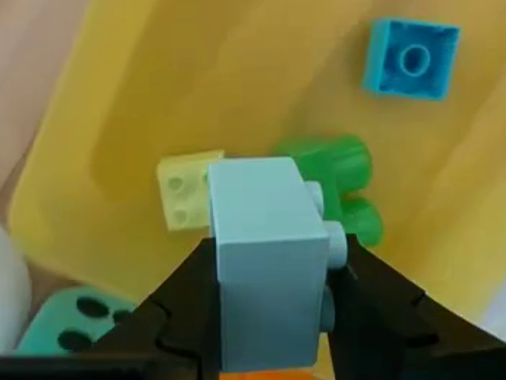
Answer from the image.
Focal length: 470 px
Measured across, the small blue block seen at [413, 45] comes to 0.035 m.
Straight-line distance, the small blue block seen at [413, 45] to the yellow tray seen at [216, 63]: 0.089 m.
